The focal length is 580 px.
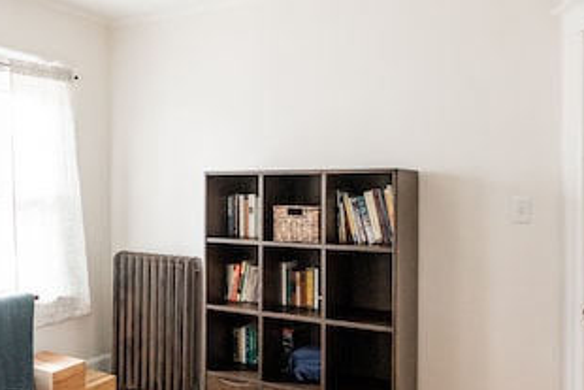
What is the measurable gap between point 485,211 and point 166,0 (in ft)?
7.27

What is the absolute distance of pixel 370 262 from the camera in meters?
3.20

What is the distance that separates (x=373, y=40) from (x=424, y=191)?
859mm

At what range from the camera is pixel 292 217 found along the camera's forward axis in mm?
3088

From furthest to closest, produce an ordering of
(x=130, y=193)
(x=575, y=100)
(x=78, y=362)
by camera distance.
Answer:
(x=130, y=193), (x=78, y=362), (x=575, y=100)

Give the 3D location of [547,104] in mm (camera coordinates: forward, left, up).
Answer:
(2893, -1169, 419)

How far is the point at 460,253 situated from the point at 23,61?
8.80 ft

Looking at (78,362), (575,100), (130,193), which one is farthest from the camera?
(130,193)

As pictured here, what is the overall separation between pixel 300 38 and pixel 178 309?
5.93 ft

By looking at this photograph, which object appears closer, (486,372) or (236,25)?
(486,372)

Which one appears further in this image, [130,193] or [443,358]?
[130,193]

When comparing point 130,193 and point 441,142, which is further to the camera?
point 130,193

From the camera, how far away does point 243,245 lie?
11.1ft

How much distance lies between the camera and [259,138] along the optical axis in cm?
353

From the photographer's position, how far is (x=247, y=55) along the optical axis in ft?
11.7

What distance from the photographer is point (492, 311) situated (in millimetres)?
3007

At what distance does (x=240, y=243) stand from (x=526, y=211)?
142 centimetres

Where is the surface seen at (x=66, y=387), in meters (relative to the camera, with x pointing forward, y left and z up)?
(3.12, 1.27, -1.08)

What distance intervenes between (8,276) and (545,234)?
284cm

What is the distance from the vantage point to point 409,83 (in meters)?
3.17

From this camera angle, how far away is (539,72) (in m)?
2.91

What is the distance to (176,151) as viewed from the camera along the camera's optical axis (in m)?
3.78

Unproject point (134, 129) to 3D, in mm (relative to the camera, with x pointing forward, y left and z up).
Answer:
(3913, 1093, 455)
